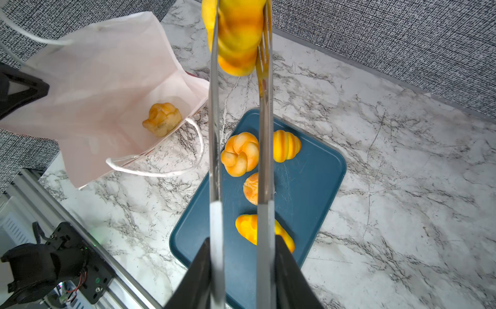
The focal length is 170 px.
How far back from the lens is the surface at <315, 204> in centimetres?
38.4 centimeters

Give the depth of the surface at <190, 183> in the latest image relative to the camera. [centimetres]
43.5 centimeters

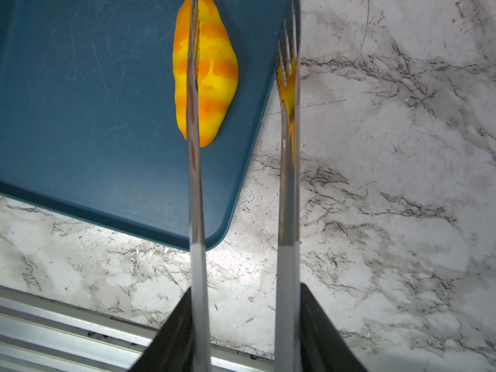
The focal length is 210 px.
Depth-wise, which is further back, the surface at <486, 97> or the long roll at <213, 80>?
the surface at <486, 97>

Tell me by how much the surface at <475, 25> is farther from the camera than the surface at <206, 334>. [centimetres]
15.8 centimeters

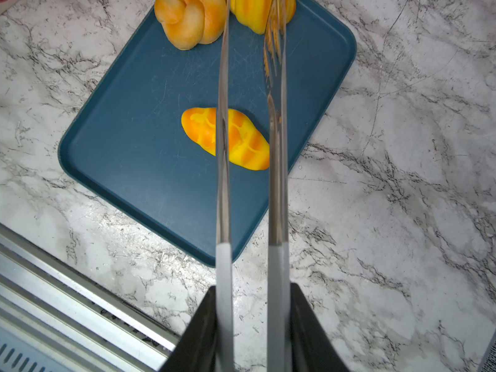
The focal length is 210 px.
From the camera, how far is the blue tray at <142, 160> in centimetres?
28.6 centimeters

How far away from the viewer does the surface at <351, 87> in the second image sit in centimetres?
23.4 centimeters

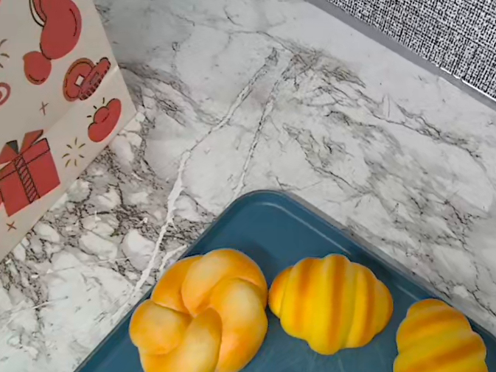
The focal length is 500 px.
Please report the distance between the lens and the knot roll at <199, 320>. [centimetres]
36.1 centimeters

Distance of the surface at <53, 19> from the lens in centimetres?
39.6 centimeters

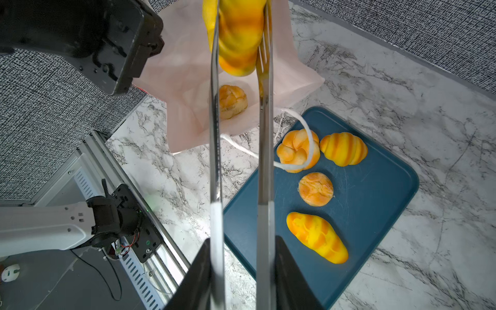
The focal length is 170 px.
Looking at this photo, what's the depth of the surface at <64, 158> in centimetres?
55.3 centimeters

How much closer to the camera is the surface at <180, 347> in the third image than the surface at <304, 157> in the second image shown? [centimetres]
17.1 centimeters

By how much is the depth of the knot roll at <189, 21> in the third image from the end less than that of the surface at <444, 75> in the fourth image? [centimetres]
27.1 centimeters

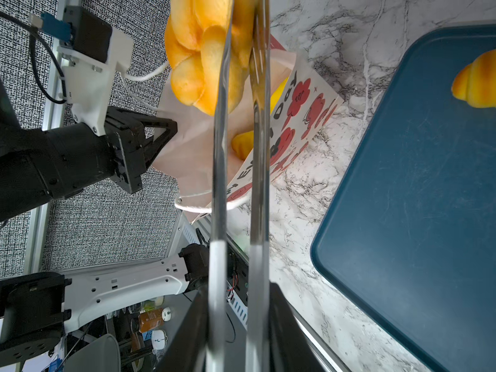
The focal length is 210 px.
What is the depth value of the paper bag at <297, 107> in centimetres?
24.8 centimeters

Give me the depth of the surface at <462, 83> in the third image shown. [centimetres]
33.3 centimeters

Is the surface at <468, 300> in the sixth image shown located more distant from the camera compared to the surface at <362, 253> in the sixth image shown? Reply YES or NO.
NO

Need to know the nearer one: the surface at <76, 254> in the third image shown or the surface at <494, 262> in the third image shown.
the surface at <76, 254> in the third image shown

